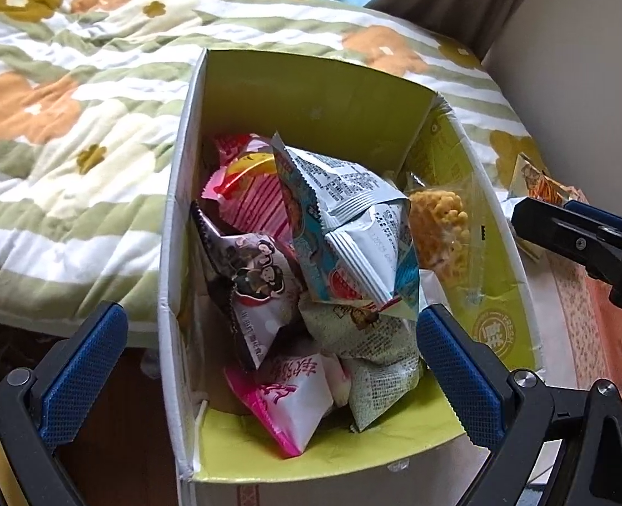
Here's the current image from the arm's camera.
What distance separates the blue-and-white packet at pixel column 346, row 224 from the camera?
18.0 centimeters
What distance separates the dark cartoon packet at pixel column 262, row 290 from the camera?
21.8 centimeters
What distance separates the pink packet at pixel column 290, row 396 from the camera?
19.3 centimeters
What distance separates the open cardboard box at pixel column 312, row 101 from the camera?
31.8 centimeters
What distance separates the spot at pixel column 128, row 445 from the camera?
78.0 centimeters
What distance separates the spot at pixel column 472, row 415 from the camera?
7.8 centimeters
